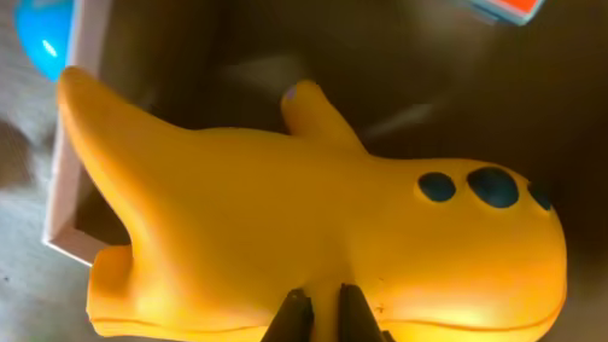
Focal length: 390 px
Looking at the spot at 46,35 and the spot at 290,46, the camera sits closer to the spot at 46,35.
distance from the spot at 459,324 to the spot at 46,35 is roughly 7 inches
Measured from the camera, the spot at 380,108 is 8 inches away.
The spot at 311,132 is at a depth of 5 inches.
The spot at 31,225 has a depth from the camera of 11 inches.
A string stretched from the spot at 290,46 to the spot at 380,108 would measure 2 inches.
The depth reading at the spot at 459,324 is 4 inches.
